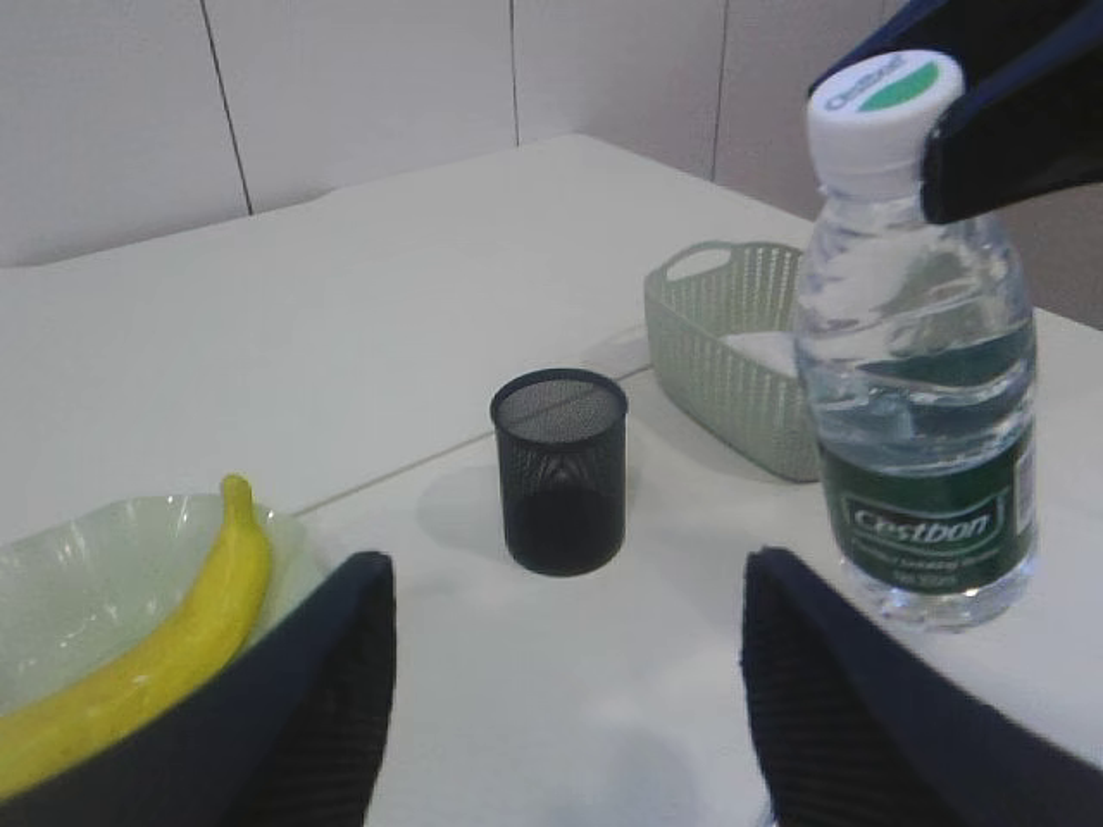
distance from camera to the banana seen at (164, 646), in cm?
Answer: ~44.7 centimeters
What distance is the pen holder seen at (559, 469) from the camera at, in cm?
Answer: ~48.5 centimeters
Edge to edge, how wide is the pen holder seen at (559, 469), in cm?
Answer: ~7.7 centimeters
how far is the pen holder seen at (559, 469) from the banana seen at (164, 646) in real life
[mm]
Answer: ~228 millimeters
